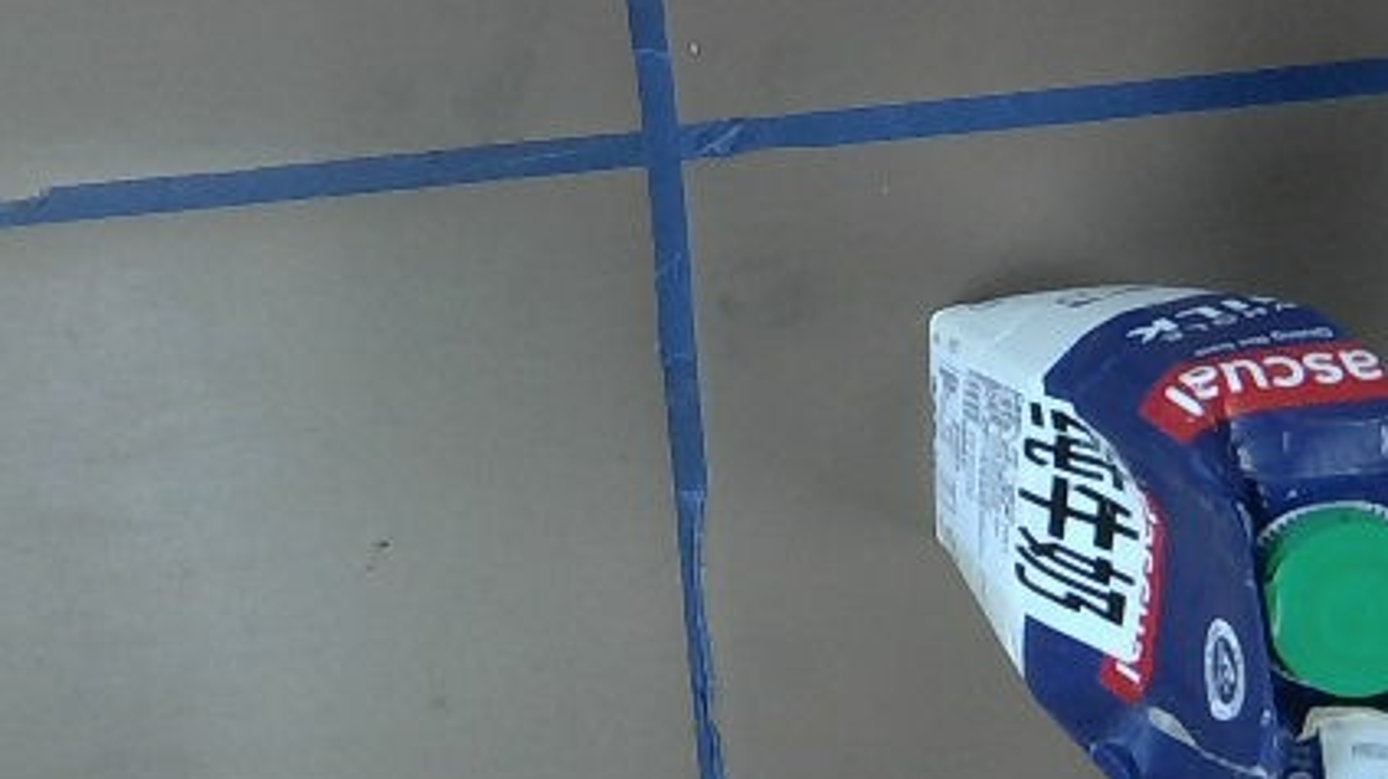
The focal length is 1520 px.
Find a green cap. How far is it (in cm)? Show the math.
Location: (1369, 616)
Endpoints: (1365, 510), (1375, 693)
Apparent size = sqrt((1375 - 1365)**2 + (693 - 510)**2) = 183 px
True size ~ 3.2 cm
Distance = focal length * true size / apparent size = 1520 * 3.2 / 183 = 26.6 cm
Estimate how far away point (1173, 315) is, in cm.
31.8
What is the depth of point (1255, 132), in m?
0.43
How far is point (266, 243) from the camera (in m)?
0.43
